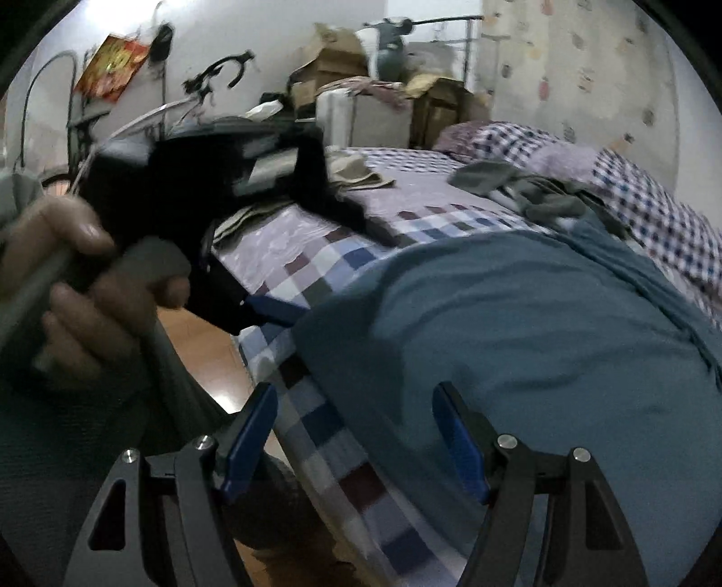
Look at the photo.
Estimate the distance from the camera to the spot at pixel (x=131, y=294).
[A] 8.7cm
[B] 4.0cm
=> [A]
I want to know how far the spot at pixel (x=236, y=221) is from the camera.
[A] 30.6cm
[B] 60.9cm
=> [A]
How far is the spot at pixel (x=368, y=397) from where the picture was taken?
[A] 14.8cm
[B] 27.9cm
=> [A]
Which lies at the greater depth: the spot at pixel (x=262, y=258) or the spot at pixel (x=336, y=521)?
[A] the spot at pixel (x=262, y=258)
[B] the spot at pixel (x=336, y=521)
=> [A]
